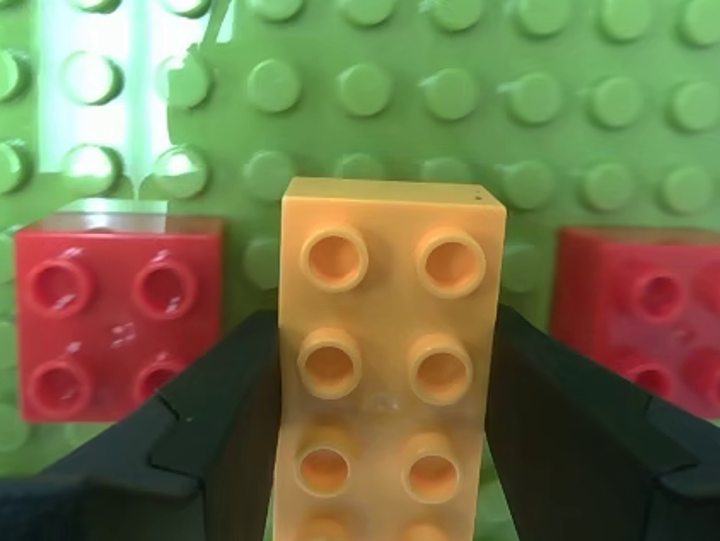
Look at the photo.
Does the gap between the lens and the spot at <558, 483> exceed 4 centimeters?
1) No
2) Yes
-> 2
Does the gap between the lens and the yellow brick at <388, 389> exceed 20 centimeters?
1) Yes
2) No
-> 2
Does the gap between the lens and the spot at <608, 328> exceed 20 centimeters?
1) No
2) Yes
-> 1
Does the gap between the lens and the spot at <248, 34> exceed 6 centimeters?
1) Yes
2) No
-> 1
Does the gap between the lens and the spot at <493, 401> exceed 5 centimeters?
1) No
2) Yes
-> 2
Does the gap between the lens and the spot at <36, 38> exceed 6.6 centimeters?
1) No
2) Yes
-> 2
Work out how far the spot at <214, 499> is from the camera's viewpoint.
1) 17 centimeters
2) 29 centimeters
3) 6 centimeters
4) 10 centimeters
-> 3
